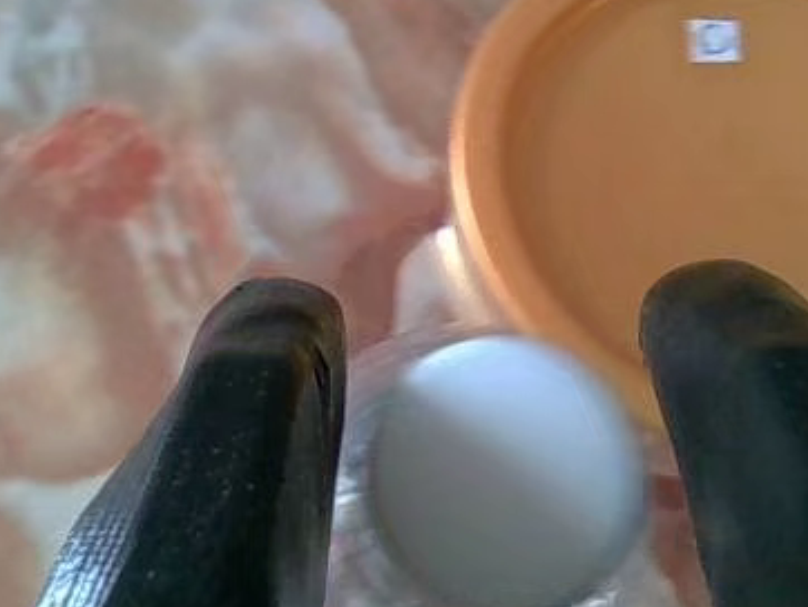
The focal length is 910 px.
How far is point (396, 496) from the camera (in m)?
0.086
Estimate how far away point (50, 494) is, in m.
0.214
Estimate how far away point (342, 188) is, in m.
0.247
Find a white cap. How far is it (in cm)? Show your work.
Pixel: (505, 463)
Edges: (371, 478), (643, 478)
Apparent size = 643 − 371 = 272 px
True size ≈ 2.6 cm
Depth = focal length × true size ÷ apparent size = 910 × 2.6 ÷ 272 = 8.7 cm
